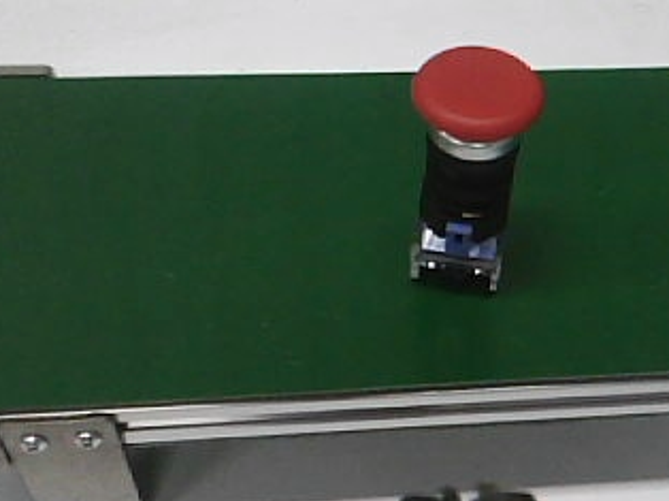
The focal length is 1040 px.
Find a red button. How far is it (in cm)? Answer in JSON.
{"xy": [478, 94], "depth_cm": 29.1}
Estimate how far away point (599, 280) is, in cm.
35.5
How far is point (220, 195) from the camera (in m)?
0.367
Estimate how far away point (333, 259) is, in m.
0.352
